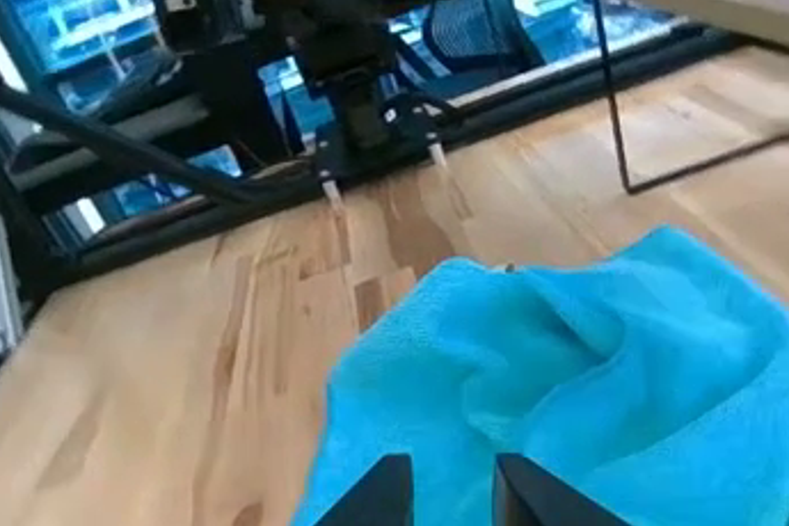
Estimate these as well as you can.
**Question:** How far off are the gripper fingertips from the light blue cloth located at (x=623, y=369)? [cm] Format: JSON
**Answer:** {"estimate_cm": 20.9}

